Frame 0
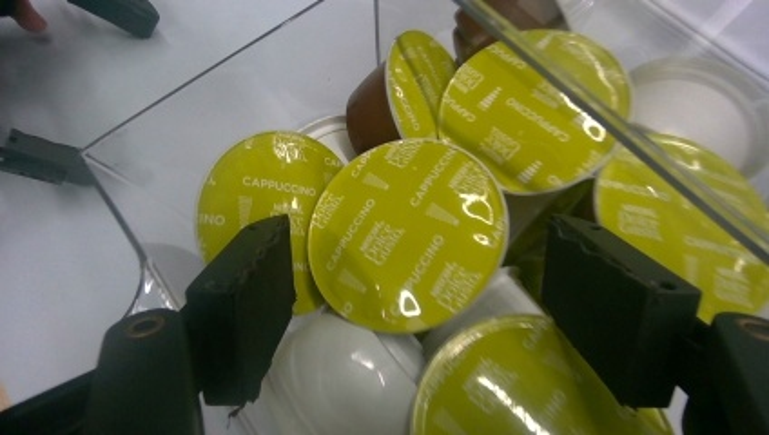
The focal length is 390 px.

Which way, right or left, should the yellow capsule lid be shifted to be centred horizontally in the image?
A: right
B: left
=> B
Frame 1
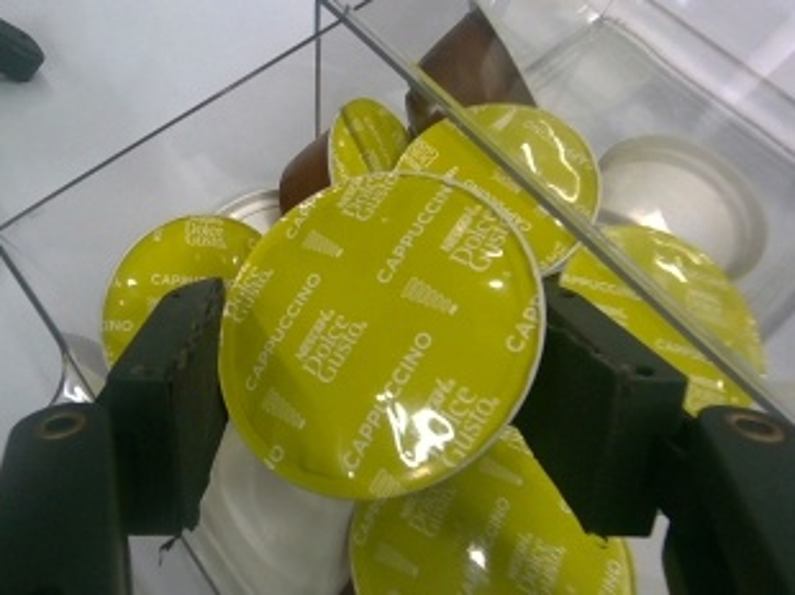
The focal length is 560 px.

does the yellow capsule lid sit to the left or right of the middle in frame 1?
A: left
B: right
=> A
